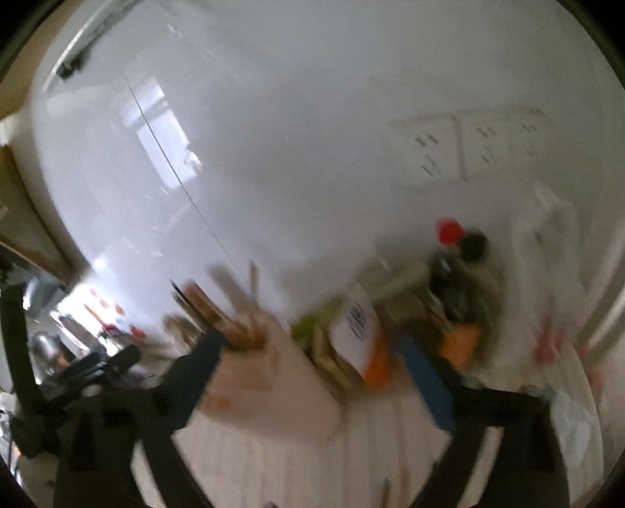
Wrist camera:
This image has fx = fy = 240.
<question>Need to know if the holder at (273, 387) is further from the camera than the surface at (183, 157). (yes/no)</question>
<answer>no</answer>
<question>Distance of the surface at (325, 358) from the lens, in inches?</question>
<answer>11.8 inches.</answer>
<question>camera to the surface at (396, 407) distance pls
Answer in inches.</question>
<answer>Roughly 11.9 inches.</answer>
<question>what is distance of the surface at (240, 221) to the camera
Answer in inches.</question>
<answer>Approximately 13.1 inches.</answer>
<question>The surface at (266, 261) — depth, in inches?</question>
<answer>The depth is 14.7 inches.</answer>
<question>What's the distance from my viewpoint to the surface at (433, 84), in inches?</question>
<answer>About 7.6 inches.</answer>
